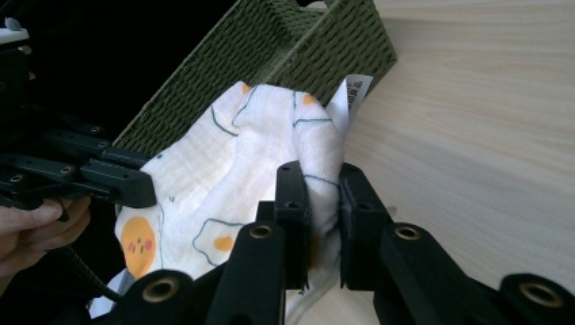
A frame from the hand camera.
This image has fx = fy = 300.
- the surface at (x=492, y=178) camera distance: 24.9 cm
- spatial distance the surface at (x=350, y=308) to the surface at (x=296, y=297): 20.7 cm
- distance camera to the surface at (x=570, y=156): 22.7 cm
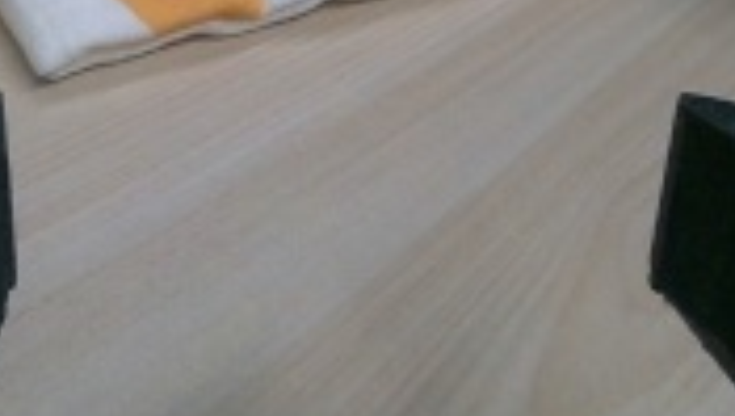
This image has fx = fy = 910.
- the surface at (x=590, y=149) camera distance: 21.1 cm
- spatial distance the surface at (x=161, y=388) to the surface at (x=728, y=220): 8.7 cm
- distance camera to the surface at (x=728, y=220): 9.0 cm
